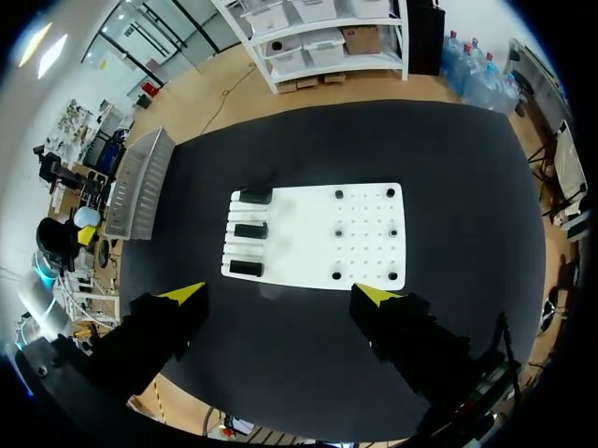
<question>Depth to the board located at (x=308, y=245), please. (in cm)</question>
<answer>29.1 cm.</answer>
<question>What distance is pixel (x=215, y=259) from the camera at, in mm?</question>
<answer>350 mm.</answer>
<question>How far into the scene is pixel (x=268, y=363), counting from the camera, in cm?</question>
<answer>26.6 cm.</answer>
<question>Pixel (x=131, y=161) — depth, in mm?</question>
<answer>530 mm.</answer>
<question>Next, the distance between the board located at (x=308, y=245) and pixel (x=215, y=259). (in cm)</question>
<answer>18.1 cm.</answer>
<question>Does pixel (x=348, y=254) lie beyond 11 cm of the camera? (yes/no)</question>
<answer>Yes.</answer>
